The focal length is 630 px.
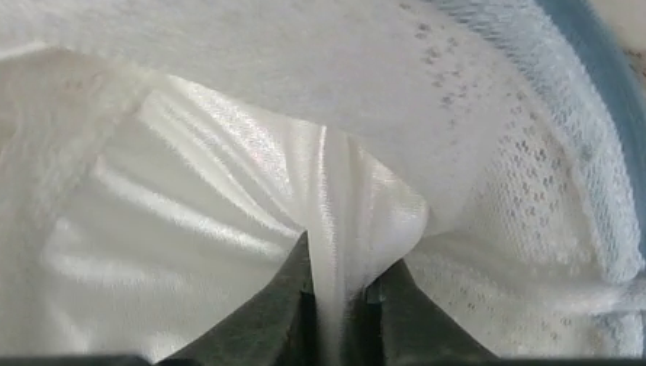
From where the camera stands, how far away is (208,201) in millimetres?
159

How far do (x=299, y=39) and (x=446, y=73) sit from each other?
0.032 meters

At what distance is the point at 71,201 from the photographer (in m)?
0.167

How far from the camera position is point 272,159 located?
150mm

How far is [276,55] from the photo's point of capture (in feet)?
0.449

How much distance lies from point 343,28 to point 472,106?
32 mm

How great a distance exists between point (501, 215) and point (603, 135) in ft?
0.091

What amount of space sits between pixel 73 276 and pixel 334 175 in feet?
0.266

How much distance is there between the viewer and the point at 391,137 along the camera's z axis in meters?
0.136

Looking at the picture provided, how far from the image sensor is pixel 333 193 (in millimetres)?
137

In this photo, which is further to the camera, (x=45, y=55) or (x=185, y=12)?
(x=45, y=55)

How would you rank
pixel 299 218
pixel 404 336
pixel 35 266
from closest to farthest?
pixel 404 336
pixel 299 218
pixel 35 266

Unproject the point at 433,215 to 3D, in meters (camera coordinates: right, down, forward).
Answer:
(0.025, 0.007, 0.142)

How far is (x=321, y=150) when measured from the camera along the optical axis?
0.462ft

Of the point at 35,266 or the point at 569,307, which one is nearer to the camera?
the point at 569,307

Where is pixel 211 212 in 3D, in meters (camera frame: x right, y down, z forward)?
(-0.027, 0.007, 0.160)

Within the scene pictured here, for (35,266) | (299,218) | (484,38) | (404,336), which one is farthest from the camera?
(35,266)

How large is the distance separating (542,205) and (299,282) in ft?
0.193

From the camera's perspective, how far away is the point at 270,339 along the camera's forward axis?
0.086 metres

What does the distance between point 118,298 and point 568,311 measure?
0.115 meters

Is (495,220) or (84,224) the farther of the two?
(84,224)

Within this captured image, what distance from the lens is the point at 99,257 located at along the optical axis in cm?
17.0

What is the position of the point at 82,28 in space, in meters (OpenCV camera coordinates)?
(-0.053, -0.034, 0.142)
